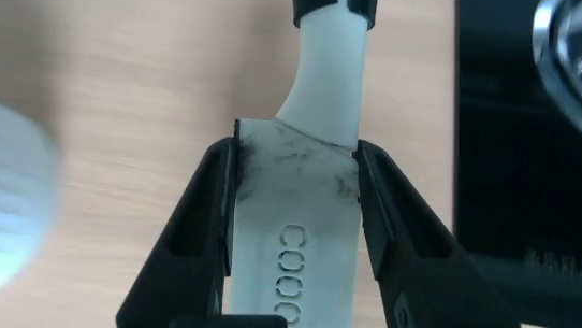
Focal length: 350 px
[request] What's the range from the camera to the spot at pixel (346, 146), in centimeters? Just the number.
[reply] 13.4
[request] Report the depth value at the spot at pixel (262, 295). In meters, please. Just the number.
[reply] 0.130
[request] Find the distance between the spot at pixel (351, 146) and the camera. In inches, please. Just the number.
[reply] 5.3
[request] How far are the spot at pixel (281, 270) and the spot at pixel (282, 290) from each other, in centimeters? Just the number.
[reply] 0.8
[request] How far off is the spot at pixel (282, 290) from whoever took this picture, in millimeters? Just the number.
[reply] 131
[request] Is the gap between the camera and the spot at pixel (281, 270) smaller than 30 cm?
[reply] Yep
